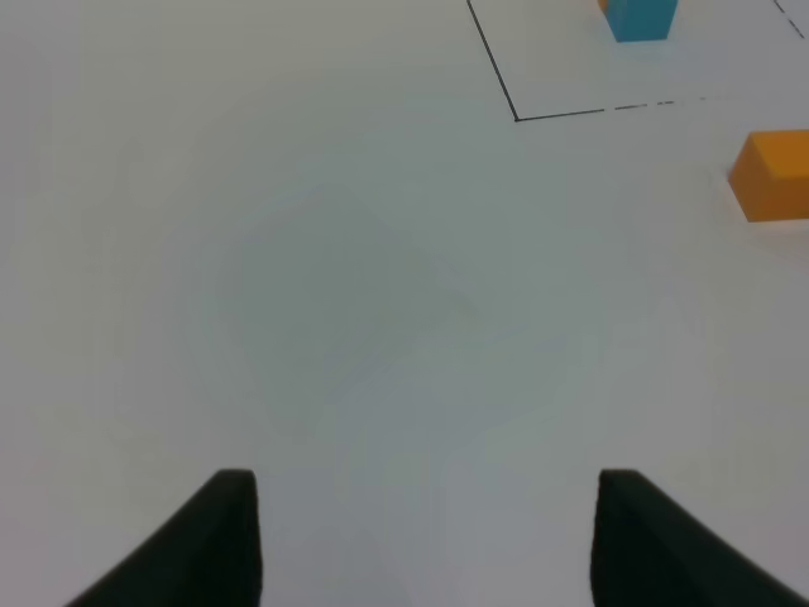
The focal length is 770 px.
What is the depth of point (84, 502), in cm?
28.7
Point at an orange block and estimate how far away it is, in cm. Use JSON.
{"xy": [772, 176], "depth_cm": 36.8}
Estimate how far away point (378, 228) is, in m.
0.381
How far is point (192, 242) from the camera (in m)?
0.375
